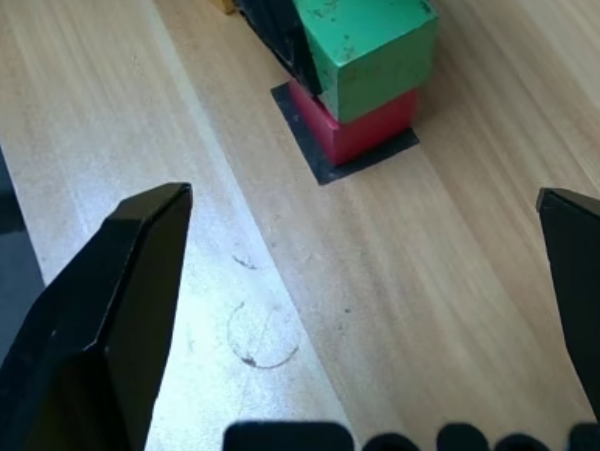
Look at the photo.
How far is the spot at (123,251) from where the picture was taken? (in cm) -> Approximately 9.6 cm.
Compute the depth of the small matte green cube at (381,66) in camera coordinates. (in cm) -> 20.4 cm.
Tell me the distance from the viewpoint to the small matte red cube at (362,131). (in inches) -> 9.7 in from the camera.
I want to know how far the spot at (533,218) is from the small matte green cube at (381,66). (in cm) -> Estimated: 10.1 cm.
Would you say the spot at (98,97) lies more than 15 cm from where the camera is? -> Yes
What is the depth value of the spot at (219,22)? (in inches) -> I'd estimate 11.5 in.
